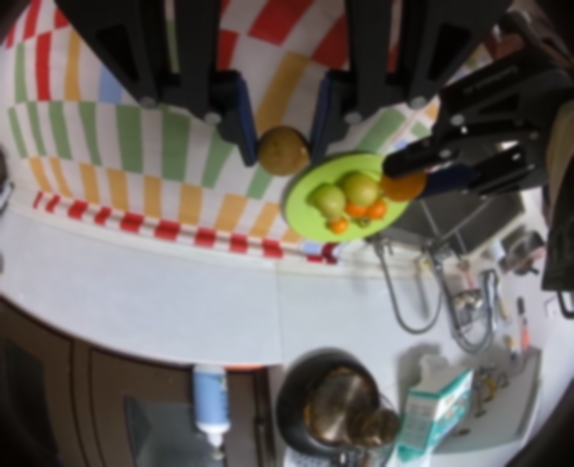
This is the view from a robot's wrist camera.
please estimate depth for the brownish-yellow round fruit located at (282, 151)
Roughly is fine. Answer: about 104 mm
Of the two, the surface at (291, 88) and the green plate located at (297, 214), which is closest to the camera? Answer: the surface at (291, 88)
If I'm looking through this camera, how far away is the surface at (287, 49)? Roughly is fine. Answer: about 173 mm
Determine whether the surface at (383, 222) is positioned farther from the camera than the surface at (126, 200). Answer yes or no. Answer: yes
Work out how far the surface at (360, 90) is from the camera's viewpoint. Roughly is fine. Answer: about 63 mm
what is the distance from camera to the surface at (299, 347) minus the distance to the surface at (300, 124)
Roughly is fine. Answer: about 116 mm
